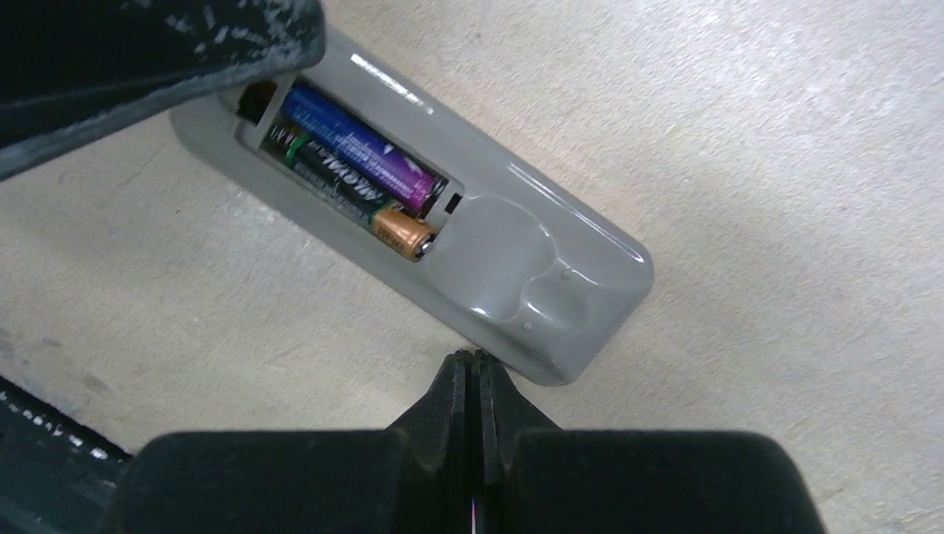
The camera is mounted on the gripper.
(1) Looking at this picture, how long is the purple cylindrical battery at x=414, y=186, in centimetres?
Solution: About 4.4 cm.
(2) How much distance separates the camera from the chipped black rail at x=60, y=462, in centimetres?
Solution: Its depth is about 17.5 cm.
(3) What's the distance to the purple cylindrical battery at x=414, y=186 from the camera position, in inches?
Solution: 4.8 in from the camera.
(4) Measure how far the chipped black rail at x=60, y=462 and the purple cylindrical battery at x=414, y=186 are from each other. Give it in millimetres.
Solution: ~173 mm
